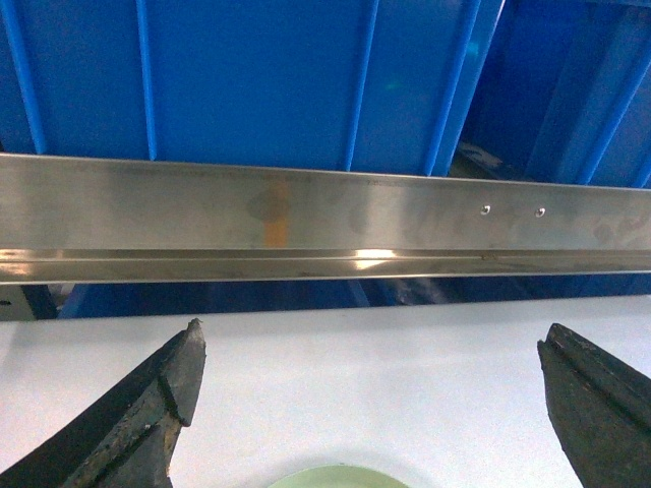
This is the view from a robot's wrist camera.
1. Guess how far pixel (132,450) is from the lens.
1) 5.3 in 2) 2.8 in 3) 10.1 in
2
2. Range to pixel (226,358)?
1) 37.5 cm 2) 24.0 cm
1
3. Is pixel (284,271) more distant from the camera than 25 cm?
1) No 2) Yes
2
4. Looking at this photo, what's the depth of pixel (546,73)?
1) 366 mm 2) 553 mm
1
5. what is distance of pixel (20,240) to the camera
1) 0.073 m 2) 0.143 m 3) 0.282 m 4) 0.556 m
3
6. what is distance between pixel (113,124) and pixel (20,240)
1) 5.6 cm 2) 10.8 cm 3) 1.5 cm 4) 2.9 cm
2
